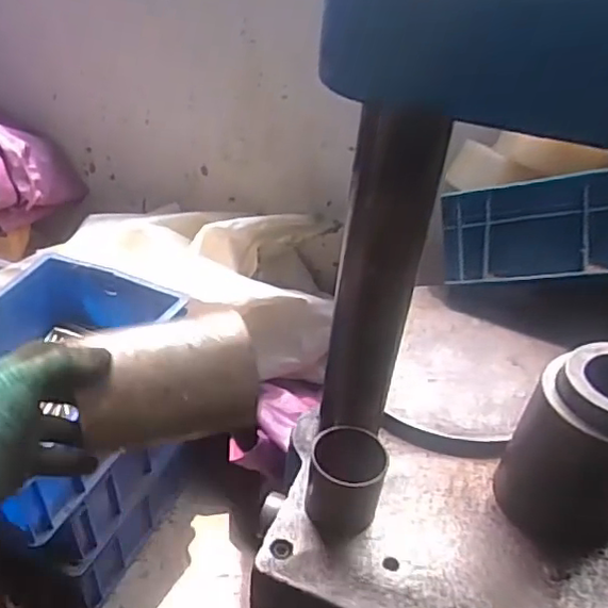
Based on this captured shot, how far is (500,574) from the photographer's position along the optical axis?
1.998ft

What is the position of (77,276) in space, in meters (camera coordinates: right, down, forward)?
(-0.374, -0.045, 0.992)

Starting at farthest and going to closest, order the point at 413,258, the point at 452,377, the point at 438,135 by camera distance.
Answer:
the point at 452,377
the point at 413,258
the point at 438,135

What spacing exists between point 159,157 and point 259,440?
63.4cm

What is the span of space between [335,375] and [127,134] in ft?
2.84

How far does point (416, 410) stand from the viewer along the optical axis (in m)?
0.75

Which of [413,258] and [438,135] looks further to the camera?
[413,258]

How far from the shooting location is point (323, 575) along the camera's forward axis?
59.0cm

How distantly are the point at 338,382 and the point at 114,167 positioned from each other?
2.968 feet

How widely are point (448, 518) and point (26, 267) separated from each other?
722 millimetres

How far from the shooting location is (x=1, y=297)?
91.2 cm

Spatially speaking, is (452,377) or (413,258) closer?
(413,258)

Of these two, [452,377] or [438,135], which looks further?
[452,377]

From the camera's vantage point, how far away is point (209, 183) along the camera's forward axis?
1.28m

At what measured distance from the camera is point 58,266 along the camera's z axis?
984 mm

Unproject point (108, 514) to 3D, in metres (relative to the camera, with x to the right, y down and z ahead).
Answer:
(-0.299, 0.323, 0.896)

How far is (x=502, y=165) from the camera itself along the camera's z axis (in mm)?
979

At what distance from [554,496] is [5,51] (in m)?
1.26

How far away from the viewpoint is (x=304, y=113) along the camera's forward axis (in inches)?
44.71

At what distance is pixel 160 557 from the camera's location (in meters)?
1.04

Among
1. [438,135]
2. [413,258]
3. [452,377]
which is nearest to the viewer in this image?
[438,135]

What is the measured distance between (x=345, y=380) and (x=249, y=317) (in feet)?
1.48

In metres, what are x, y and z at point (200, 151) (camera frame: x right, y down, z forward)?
(-0.212, -0.290, 1.256)
